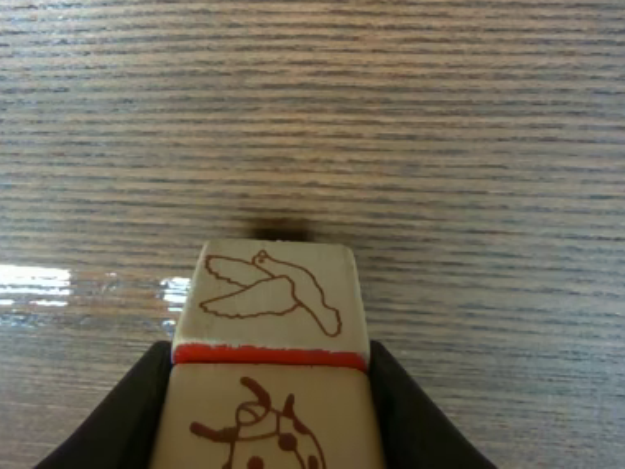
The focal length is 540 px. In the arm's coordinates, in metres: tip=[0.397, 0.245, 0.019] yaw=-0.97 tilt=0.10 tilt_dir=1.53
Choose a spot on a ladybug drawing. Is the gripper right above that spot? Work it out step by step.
Ladybug drawing: pixel (268, 438)
Where the gripper would land: (279, 279)
Gap right in the image ≈ 0.002 m
Gap up in the image ≈ 0.011 m (measured in the arm's xy plane; from this camera angle, the point appears below the landing spot)
Image right, in the arm's axes = (cos(yaw), sin(yaw)) = (cos(-0.97), sin(-0.97)) = (0.565, -0.825)
Image up, in the arm's axes = (-sin(yaw), cos(yaw)) = (0.825, 0.565)
Move = gap right × image right + gap up × image up = 0.002 × (0.565, -0.825) + 0.011 × (0.825, 0.565) = (0.010, 0.005) m
New position = tip + move = (0.397, 0.245) + (0.010, 0.005) = (0.407, 0.250) m
Length of the move = √(0.010² + 0.005²) = 0.011 m
Lined up (within 0.02 m)? 0.011 < 0.02, so yes
